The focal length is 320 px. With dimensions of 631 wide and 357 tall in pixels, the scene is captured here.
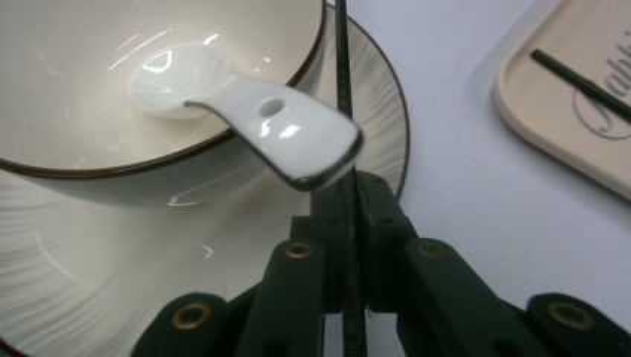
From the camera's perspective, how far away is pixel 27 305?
11.4cm

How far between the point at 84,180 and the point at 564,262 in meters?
0.170

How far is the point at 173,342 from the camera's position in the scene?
0.051 meters

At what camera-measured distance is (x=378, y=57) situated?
14.2 centimetres

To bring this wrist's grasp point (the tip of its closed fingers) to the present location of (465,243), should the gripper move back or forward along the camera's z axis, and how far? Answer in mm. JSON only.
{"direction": "forward", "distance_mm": 24}

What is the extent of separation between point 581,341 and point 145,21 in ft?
0.558

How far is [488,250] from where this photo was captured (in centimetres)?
13.5

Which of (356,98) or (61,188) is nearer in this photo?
(61,188)

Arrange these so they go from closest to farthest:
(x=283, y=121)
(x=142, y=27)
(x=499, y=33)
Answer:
1. (x=283, y=121)
2. (x=142, y=27)
3. (x=499, y=33)

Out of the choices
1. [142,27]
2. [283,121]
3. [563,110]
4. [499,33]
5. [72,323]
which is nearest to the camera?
[283,121]

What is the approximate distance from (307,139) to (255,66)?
0.292 ft

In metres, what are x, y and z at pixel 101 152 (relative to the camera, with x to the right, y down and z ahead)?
(-0.082, -0.010, 0.124)

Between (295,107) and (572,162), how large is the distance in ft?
0.468

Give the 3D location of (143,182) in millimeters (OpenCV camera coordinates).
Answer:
(-42, 1, 78)

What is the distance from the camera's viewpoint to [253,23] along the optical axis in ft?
0.436

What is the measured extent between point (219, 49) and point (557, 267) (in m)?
0.169

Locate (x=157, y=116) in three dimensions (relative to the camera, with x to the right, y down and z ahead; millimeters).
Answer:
(-65, -25, 133)

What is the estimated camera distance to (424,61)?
0.178 metres

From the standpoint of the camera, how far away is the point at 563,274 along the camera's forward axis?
0.130 meters

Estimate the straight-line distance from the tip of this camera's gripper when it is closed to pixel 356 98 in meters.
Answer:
0.059

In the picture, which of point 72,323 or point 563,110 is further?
point 563,110

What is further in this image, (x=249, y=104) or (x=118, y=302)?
(x=118, y=302)

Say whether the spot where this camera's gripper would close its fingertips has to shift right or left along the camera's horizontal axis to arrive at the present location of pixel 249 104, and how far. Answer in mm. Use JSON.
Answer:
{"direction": "left", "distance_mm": 25}

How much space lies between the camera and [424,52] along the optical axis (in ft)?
0.593

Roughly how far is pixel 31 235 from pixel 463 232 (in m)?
0.181

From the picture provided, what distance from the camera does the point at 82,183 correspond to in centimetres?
7.6

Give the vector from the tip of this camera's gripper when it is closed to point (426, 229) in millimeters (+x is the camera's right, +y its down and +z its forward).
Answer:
(38, 16, 27)
